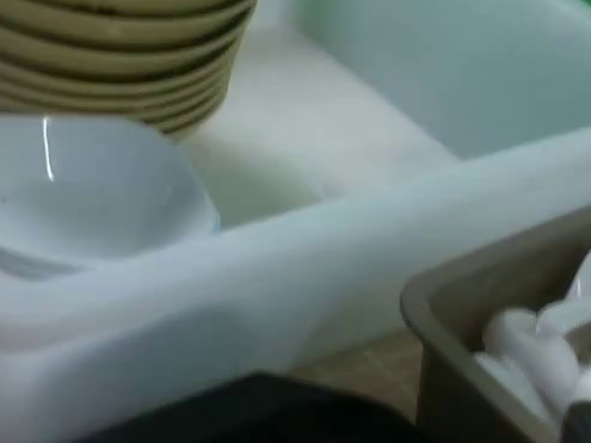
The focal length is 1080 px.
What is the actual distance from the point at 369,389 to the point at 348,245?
0.444ft

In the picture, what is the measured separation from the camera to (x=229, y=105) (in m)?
0.82

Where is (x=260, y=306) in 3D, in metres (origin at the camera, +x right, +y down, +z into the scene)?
(-0.016, 0.040, 0.504)

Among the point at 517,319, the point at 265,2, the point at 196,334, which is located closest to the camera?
the point at 196,334

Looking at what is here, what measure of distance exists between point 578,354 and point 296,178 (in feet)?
0.89

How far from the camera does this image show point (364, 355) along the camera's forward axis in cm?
61.9

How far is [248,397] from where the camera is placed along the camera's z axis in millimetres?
530

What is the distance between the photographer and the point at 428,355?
52.3 centimetres

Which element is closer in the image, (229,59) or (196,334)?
(196,334)

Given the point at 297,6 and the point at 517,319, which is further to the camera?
the point at 297,6

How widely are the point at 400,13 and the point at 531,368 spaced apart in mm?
411

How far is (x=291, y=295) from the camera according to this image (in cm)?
51.7

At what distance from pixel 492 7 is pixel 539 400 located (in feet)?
1.21

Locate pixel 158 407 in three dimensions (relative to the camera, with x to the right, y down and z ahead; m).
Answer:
(-0.065, 0.088, 0.514)

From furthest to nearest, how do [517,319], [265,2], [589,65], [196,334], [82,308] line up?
1. [265,2]
2. [589,65]
3. [517,319]
4. [196,334]
5. [82,308]

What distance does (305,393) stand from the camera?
54.5 centimetres

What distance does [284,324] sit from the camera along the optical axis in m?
0.54

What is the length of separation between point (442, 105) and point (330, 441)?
373mm

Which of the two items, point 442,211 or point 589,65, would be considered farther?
point 589,65

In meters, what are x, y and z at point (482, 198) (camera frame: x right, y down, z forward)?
(0.094, -0.011, 0.544)

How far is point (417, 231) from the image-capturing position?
0.53 m

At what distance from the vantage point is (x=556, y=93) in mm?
772

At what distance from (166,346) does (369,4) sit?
0.49 metres
